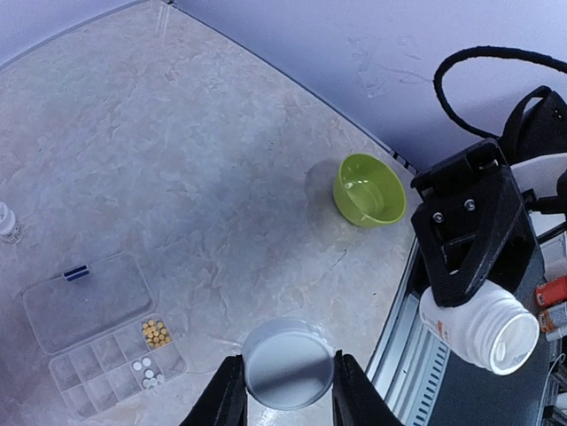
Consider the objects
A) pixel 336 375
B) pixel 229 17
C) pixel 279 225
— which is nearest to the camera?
pixel 336 375

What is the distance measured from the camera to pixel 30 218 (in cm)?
27.0

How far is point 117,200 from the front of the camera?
1.063 feet

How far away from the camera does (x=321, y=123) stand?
517 millimetres

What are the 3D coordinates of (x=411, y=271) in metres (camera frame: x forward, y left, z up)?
(0.440, -0.191, -0.086)

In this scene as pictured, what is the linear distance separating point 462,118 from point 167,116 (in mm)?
515

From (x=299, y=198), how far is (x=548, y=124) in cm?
31.3

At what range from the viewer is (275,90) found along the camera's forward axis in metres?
0.515

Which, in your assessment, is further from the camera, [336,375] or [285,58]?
[285,58]

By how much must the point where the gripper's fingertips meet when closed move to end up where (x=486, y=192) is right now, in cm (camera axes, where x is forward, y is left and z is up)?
(4.6, -10.5, 6.2)

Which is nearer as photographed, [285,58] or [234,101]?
[234,101]

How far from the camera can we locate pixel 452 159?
168 mm

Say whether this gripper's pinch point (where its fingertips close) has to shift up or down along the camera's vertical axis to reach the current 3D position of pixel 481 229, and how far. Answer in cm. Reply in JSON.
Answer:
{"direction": "up", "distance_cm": 4.3}

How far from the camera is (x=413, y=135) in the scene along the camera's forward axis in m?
0.592

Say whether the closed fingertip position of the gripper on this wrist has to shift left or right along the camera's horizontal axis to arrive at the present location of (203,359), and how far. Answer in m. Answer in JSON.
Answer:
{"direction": "left", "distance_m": 0.082}

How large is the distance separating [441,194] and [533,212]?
0.215ft

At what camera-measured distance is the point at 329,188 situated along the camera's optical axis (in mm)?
452

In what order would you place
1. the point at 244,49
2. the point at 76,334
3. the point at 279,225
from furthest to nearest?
the point at 244,49, the point at 279,225, the point at 76,334

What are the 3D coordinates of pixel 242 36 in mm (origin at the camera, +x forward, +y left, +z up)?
(616, 93, 392)

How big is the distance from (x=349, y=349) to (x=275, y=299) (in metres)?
0.109

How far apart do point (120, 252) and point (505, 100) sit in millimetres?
638

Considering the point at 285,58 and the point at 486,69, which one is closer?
the point at 486,69

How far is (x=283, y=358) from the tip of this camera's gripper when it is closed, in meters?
0.012

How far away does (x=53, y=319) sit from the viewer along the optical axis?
0.239m

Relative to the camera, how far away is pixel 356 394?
0.068 metres

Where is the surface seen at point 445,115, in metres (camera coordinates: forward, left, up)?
(0.527, -0.308, 0.187)

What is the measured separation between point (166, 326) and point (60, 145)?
26.1 centimetres
